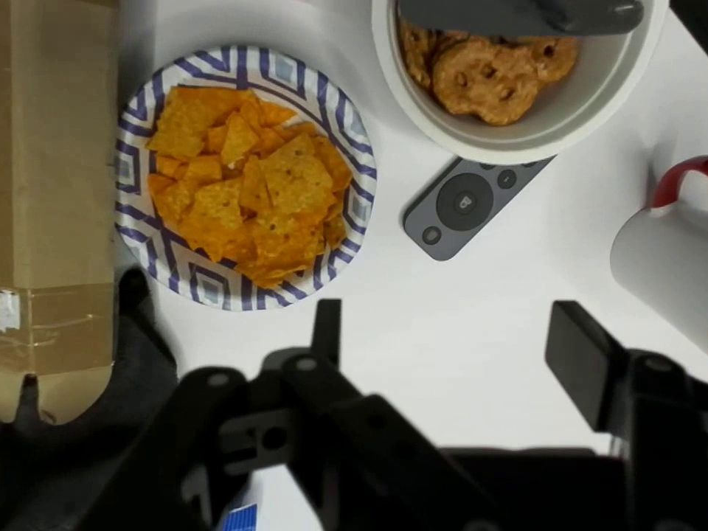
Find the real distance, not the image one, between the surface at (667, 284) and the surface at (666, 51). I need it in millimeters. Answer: around 146 millimeters
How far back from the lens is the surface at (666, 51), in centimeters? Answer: around 34.5 centimeters
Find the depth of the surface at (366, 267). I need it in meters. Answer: around 0.367 meters
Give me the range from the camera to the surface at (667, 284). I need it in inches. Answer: around 13.2 inches
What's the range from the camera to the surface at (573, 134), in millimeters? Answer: around 296 millimeters
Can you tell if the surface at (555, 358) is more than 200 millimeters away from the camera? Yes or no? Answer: no
